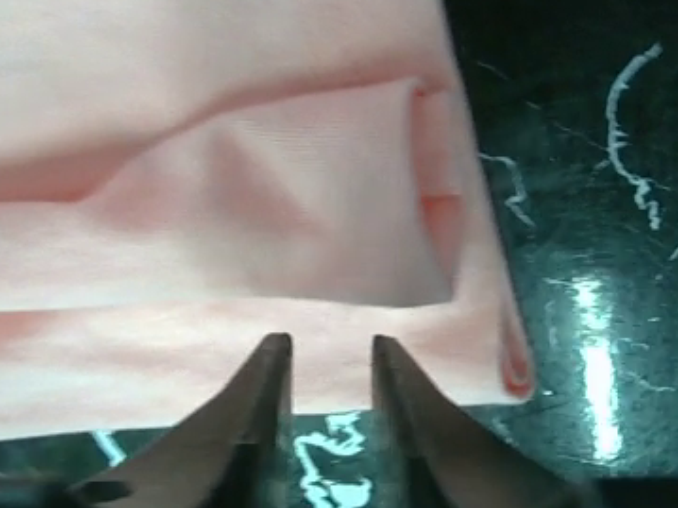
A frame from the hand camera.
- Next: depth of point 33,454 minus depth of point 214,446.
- Around 173 millimetres deeper.
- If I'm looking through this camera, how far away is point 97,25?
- Roughly 139 millimetres.
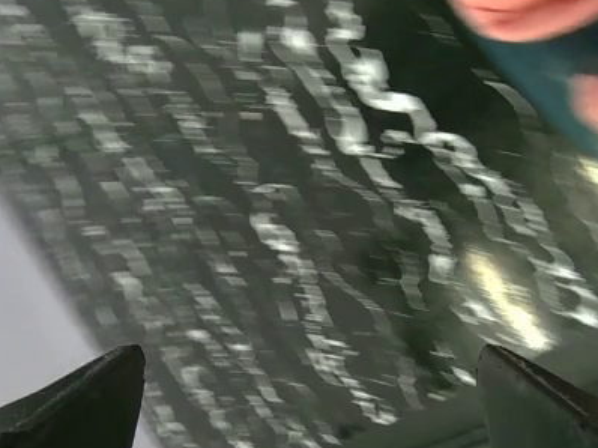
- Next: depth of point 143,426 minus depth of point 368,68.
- Around 517 millimetres deeper.
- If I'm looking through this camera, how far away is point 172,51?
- Roughly 505 millimetres.
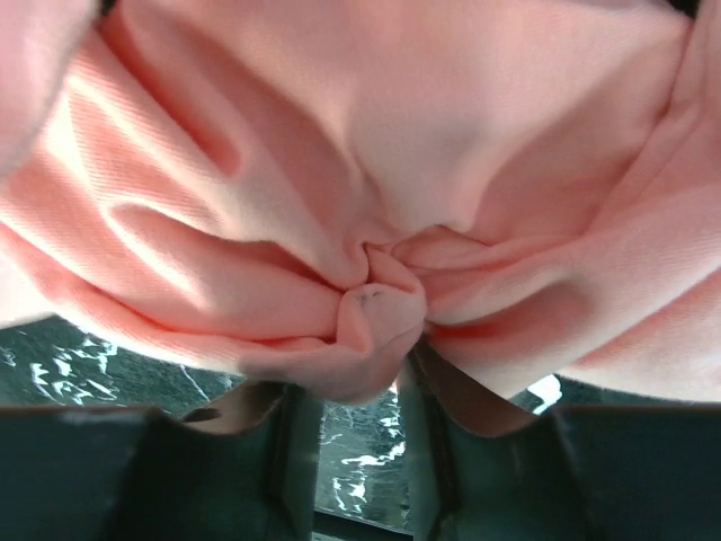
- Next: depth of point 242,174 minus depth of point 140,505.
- Around 62 millimetres deeper.
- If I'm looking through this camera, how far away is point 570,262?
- Roughly 102 millimetres.
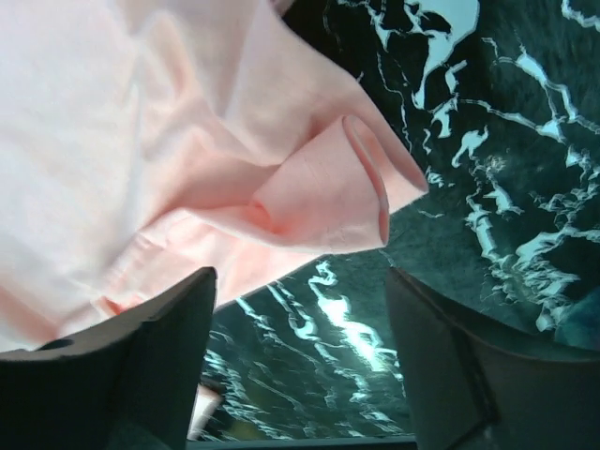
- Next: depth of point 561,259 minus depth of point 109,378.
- Around 142 millimetres deeper.
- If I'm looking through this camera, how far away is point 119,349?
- Roughly 73 millimetres.
